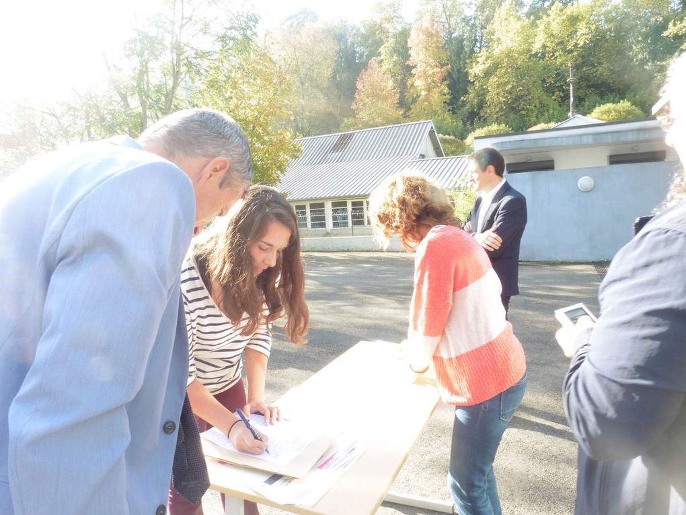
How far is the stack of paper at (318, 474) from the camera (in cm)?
142.1
